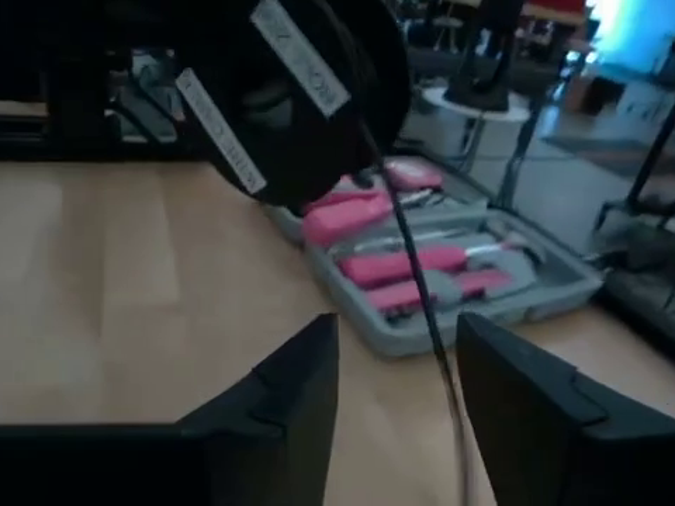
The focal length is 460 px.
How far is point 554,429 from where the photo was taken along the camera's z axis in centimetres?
6.2

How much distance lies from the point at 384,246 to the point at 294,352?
0.869 ft

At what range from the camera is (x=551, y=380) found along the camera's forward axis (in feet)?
0.229

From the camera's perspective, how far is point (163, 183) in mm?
421

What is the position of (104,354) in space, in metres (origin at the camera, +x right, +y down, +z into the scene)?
(-0.121, 0.053, 0.241)

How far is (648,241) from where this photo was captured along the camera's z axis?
2.327 metres

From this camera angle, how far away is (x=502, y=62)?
156.3cm

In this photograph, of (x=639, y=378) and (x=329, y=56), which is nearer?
(x=329, y=56)

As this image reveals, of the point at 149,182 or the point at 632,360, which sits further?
the point at 149,182

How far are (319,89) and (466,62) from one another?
5.550ft

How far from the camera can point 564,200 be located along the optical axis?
267.7cm

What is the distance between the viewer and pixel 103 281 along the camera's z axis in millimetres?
292

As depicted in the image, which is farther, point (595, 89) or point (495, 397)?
point (595, 89)

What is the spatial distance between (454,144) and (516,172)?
0.499m

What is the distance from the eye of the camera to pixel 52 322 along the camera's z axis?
25.6cm

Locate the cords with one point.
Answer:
[431, 316]

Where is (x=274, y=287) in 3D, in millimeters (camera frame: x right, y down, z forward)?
(-42, 23, 311)

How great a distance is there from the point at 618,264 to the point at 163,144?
7.162ft
